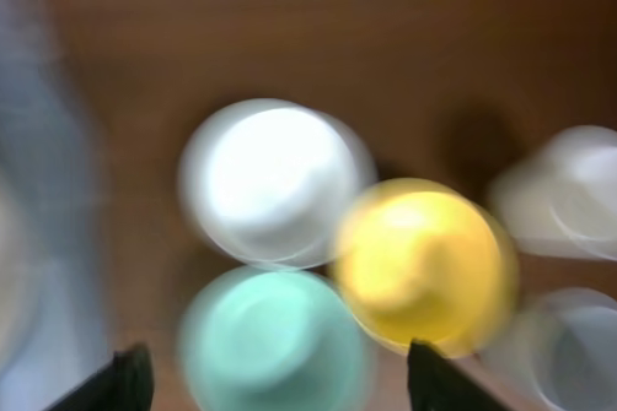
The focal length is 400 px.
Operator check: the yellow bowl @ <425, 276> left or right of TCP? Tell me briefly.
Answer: I'm going with right.
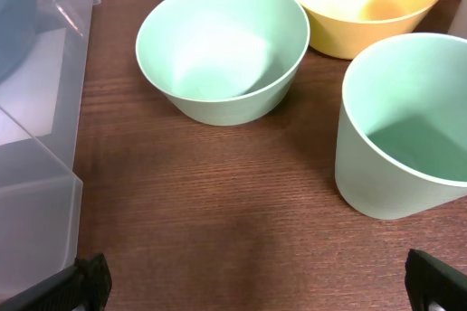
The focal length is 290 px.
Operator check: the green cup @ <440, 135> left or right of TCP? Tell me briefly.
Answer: I'm going with right.
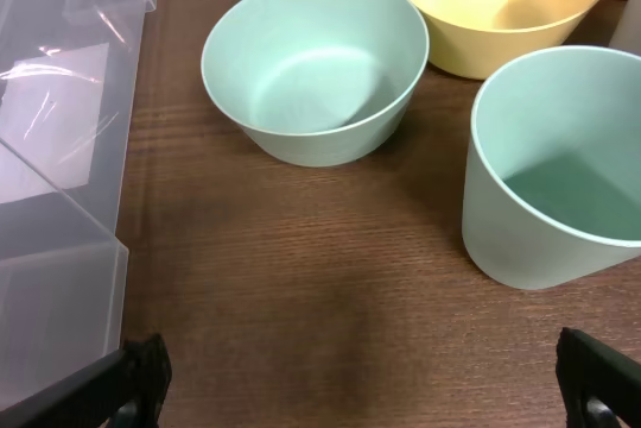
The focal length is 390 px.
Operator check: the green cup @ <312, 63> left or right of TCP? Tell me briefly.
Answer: I'm going with left.
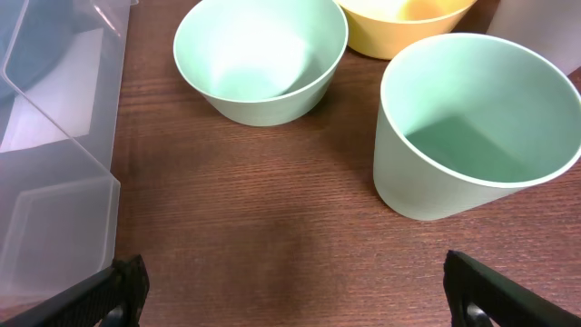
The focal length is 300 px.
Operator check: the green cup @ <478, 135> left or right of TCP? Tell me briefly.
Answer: I'm going with right.
